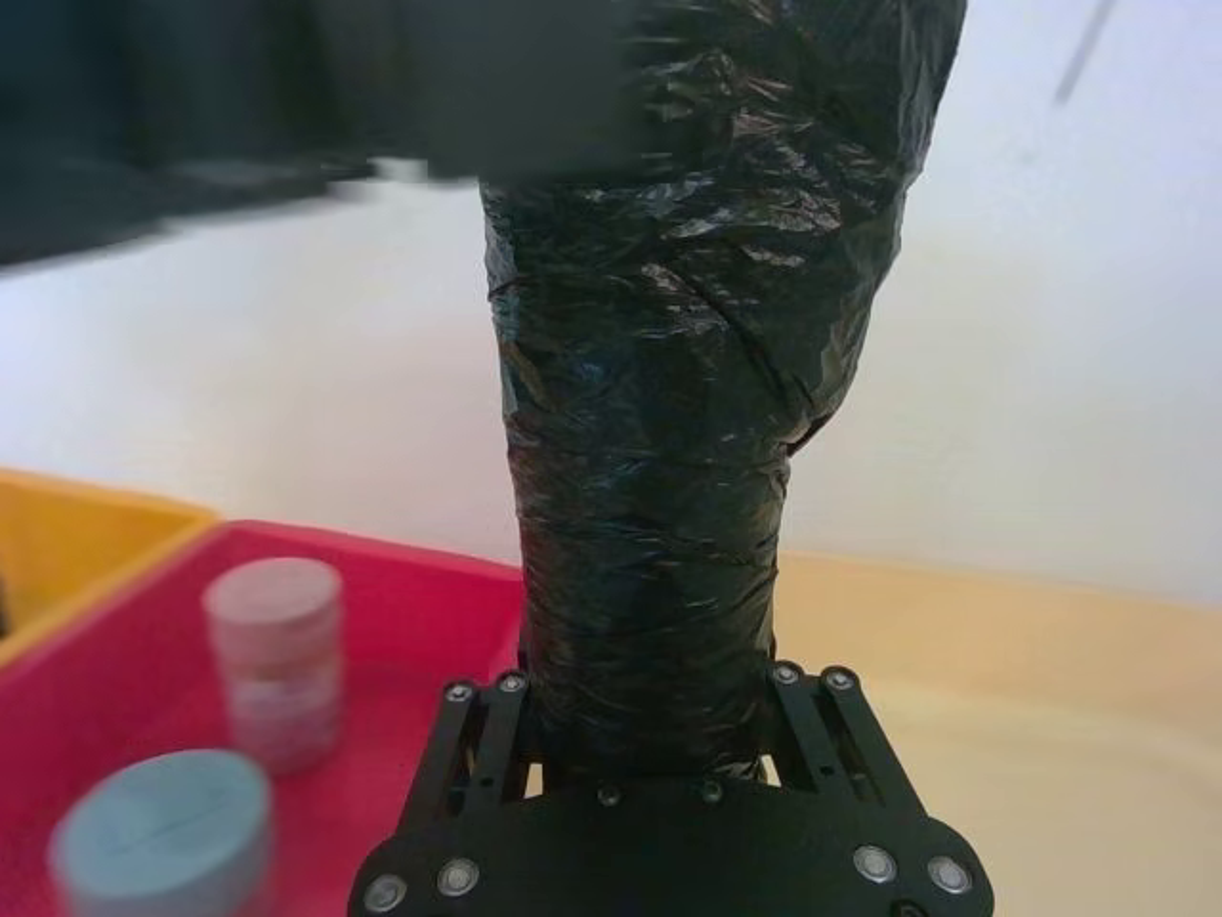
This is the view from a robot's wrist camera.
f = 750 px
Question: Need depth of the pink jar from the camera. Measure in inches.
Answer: 11.6 inches

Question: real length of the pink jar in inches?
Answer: 3.6 inches

